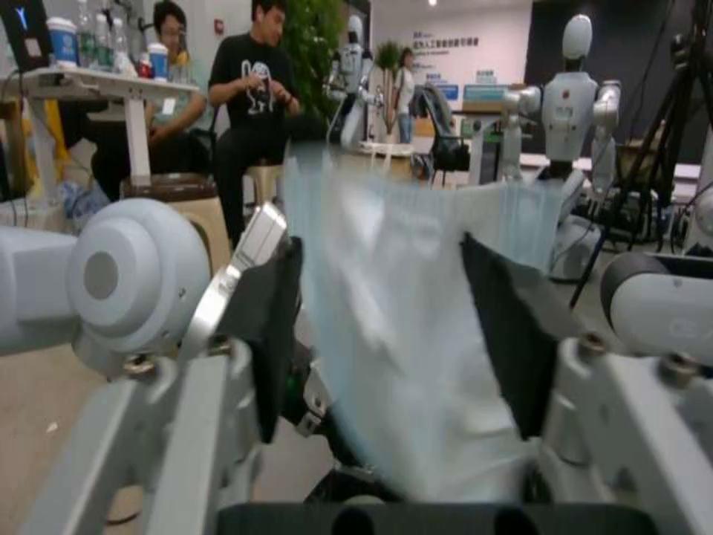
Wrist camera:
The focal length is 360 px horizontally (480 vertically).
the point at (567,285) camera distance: 198.8 cm
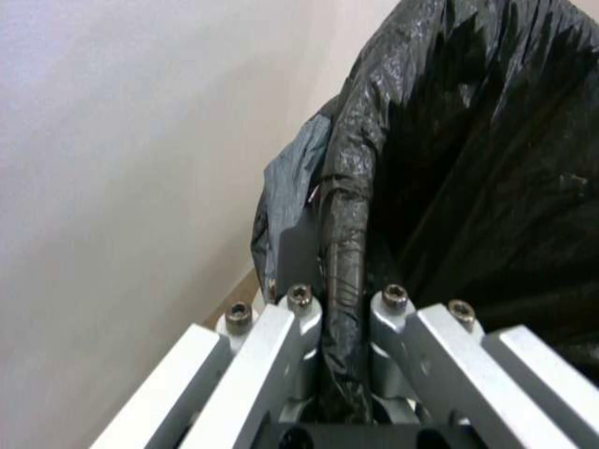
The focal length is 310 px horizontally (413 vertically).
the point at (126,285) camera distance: 36.7 cm
